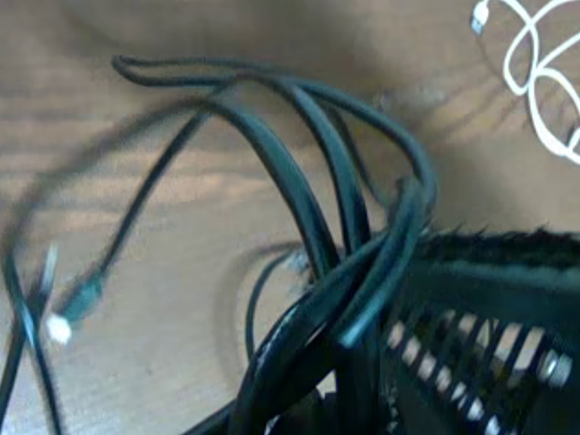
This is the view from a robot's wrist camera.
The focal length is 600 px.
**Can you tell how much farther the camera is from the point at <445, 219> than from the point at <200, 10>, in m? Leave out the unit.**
0.098

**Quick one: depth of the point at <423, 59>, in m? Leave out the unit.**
0.487

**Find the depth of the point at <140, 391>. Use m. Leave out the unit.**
0.326

